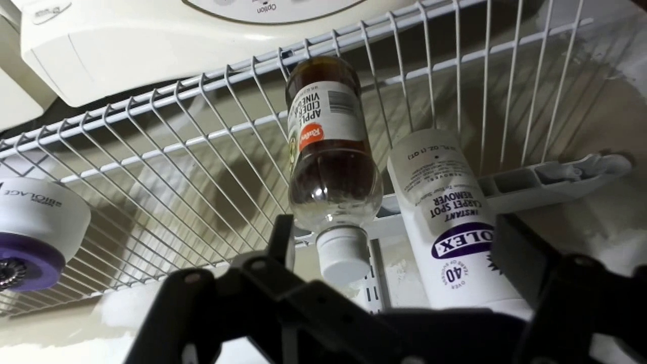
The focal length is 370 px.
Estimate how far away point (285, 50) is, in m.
0.317
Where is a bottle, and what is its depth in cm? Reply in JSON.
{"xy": [335, 178], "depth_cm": 22.3}
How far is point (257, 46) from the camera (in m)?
0.471
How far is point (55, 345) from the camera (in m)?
0.596
